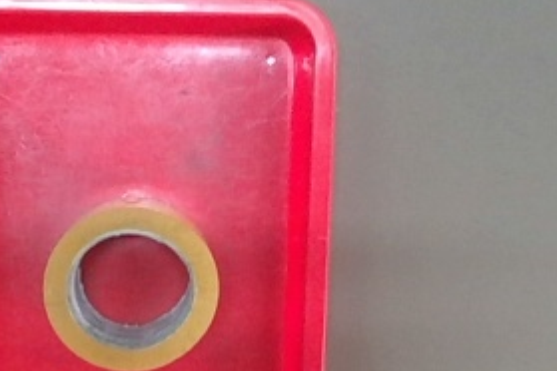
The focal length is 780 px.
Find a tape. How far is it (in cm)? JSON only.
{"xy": [116, 346], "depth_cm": 50.7}
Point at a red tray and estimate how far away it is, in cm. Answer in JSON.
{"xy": [128, 146], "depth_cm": 53.0}
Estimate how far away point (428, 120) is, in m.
0.532
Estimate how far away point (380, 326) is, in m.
0.553
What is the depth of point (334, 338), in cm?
55.5
